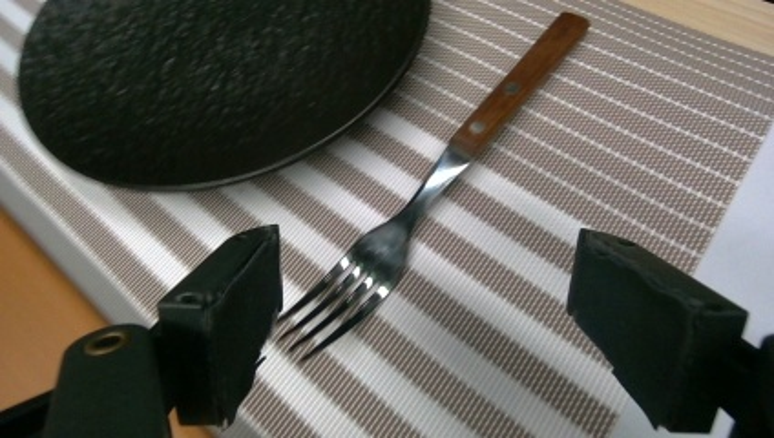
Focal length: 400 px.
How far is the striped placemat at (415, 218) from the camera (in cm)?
17.7
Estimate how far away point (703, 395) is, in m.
0.065
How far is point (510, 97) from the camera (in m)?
0.177
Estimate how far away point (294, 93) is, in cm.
18.9
